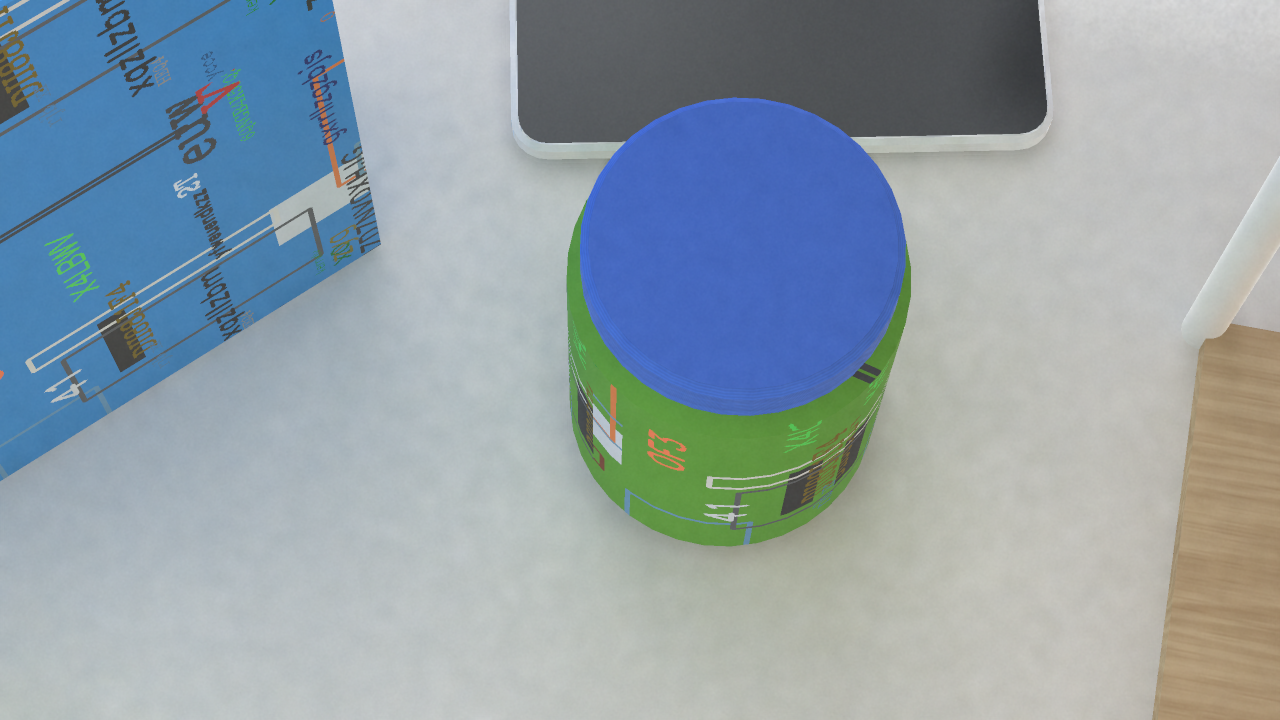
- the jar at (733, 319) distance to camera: 60.3 centimeters
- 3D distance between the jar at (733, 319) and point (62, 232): 15.5 centimeters
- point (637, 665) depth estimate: 69.5 centimeters
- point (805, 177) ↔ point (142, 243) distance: 16.0 centimeters
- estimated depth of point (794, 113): 62.1 centimeters
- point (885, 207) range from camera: 61.3 centimeters
